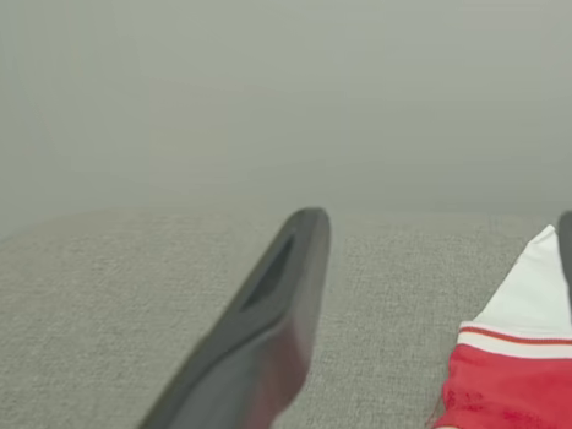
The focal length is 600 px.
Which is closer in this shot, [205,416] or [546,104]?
[205,416]

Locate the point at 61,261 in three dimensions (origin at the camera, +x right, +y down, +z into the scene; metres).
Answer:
(-0.139, 0.030, 0.443)

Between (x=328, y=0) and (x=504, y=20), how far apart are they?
19.2cm

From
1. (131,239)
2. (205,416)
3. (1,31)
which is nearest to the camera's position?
(205,416)

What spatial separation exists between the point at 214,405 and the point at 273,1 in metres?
0.656

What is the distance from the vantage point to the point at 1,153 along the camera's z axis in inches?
35.66

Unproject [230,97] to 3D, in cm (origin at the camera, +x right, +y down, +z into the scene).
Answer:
(-6.2, -14.0, 75.5)

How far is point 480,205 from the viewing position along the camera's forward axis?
720 millimetres

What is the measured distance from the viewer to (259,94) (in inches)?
29.21

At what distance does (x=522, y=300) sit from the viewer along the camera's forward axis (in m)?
0.307

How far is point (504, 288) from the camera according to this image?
32.0 centimetres

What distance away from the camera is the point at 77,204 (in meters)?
0.905

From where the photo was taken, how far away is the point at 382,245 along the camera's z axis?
0.396 metres

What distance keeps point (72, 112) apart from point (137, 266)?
1.557 ft

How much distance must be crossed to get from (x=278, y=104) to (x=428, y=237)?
38.6 cm

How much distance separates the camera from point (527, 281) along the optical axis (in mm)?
323

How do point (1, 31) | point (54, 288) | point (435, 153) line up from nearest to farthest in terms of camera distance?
1. point (54, 288)
2. point (435, 153)
3. point (1, 31)

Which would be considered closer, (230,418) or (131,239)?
(230,418)

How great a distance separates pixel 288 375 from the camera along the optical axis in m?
0.086

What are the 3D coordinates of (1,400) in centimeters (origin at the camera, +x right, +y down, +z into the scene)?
(-12.6, 8.5, 32.3)

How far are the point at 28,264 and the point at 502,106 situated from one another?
1.562ft

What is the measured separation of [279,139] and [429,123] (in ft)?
0.610

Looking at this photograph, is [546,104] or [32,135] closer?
[546,104]
